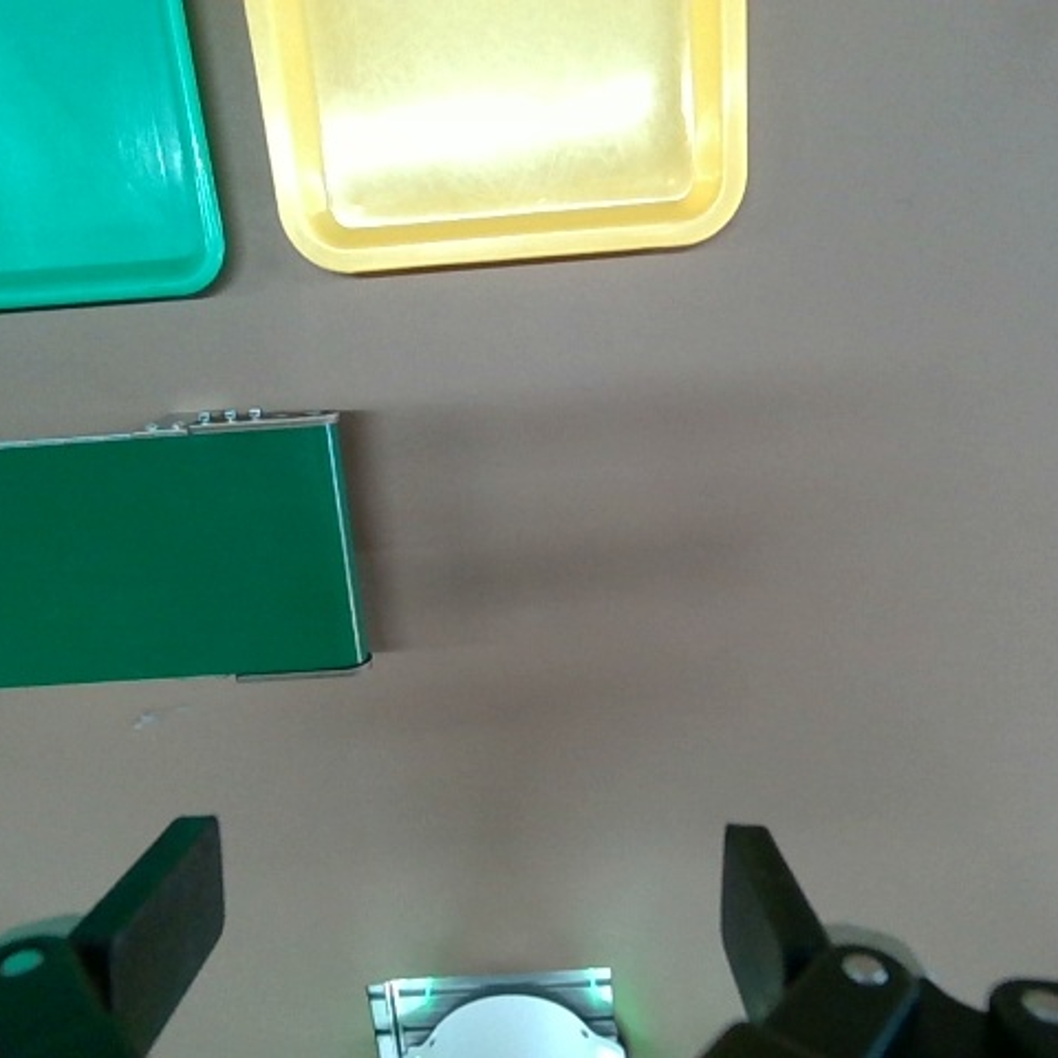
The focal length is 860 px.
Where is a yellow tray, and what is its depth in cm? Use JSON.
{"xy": [499, 133], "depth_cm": 49.1}
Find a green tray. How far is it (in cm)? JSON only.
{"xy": [14, 155], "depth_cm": 49.2}
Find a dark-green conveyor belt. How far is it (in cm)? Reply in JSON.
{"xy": [80, 563], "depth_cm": 49.9}
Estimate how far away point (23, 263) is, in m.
0.511
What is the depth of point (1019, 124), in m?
0.494
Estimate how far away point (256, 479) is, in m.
0.487
